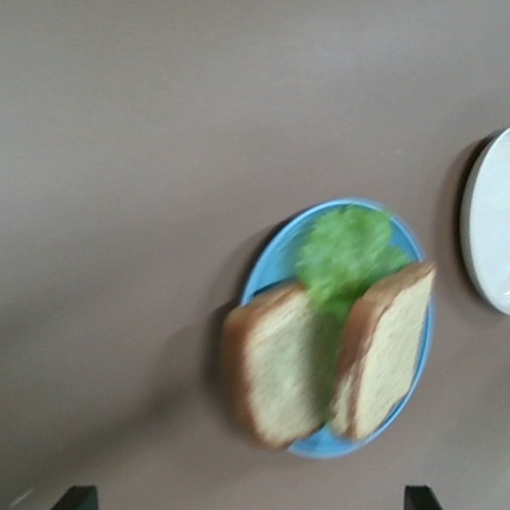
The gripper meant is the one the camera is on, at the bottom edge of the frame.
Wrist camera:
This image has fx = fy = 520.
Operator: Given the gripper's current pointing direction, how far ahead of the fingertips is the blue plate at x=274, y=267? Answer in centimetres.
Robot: Around 19.7 centimetres.
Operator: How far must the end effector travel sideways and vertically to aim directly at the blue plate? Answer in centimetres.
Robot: Right: 0.2 centimetres, up: 6.8 centimetres.
